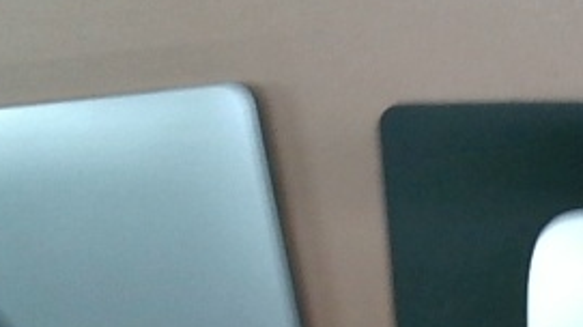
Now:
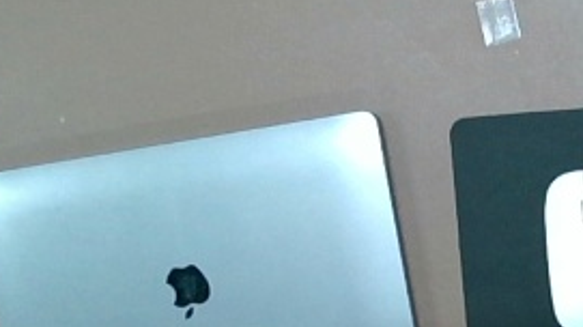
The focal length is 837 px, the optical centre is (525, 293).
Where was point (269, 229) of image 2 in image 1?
[93, 263]
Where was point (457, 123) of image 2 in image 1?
[390, 111]
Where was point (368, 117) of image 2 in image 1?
[238, 94]
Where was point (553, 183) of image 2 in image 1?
[548, 228]
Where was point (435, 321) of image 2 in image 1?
out of view
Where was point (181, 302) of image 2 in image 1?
out of view
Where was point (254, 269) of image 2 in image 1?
[76, 322]
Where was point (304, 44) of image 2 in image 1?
out of view
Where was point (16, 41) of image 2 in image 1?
out of view
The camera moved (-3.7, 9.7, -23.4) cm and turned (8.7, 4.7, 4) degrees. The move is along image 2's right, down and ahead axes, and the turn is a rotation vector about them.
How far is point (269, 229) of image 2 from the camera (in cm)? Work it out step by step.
In image 1: (93, 263)
Lens distortion: small
Without the rotation = (93, 263) rotated by (-8.7, -4.7, -4) degrees = (1, 427)
Parallax in x = 1 - 269 = -268 px
Pixels from centre = 1 - 525 = -524 px
Depth = (focal length × move right - pixels from centre × move ahead) / parallax = (837 × (-3.7) - (-524) × (-23.4)) / (-268) = (-3096.9 - 12261.6) / (-268) = -15358.5 / (-268) = 57.3 cm
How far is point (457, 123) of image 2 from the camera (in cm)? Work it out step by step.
In image 1: (390, 111)
Lens distortion: small
Without the rotation = (390, 111) rotated by (-8.7, -4.7, -4) degrees = (314, 251)
Parallax in x = 314 - 457 = -143 px
Pixels from centre = 314 - 525 = -211 px
Depth = (focal length × move right - pixels from centre × move ahead) / parallax = (837 × (-3.7) - (-211) × (-23.4)) / (-143) = (-3096.9 - 4937.4) / (-143) = -8034.3 / (-143) = 56.2 cm
